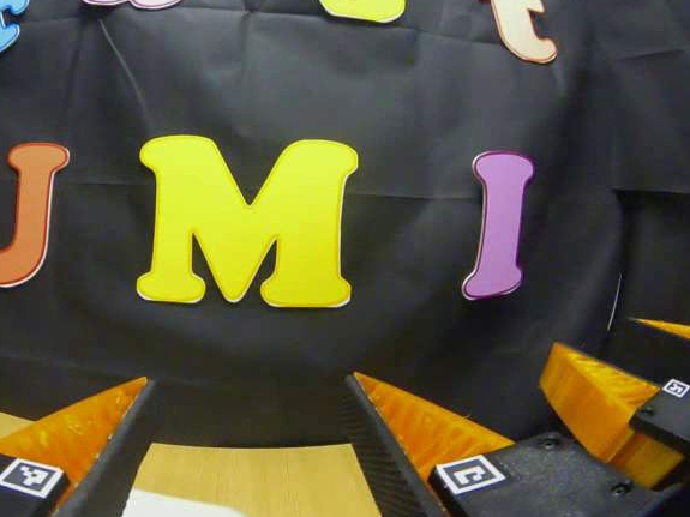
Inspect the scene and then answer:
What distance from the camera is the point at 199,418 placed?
57.9cm

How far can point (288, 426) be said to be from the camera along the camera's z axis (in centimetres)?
62.6

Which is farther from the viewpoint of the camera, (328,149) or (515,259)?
(515,259)

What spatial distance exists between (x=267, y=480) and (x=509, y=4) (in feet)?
3.969

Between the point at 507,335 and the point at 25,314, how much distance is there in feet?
2.923

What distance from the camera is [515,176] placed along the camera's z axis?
2.200 feet

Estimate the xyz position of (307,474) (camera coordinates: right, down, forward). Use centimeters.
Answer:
(-3.9, 44.0, 58.2)

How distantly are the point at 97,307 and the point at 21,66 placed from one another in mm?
519

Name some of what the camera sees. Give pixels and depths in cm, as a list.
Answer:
- pale wooden tabletop [262,490]: 52.1 cm

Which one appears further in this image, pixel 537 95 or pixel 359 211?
pixel 537 95

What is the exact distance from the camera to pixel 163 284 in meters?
0.532

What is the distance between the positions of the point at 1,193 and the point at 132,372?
417 mm

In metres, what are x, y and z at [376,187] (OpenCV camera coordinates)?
(0.052, -0.126, 0.602)

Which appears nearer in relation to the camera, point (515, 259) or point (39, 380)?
point (39, 380)

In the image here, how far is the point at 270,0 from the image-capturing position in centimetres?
51.4

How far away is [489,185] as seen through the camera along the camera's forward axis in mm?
655

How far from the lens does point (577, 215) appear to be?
0.731 meters

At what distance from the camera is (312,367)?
61.5 cm
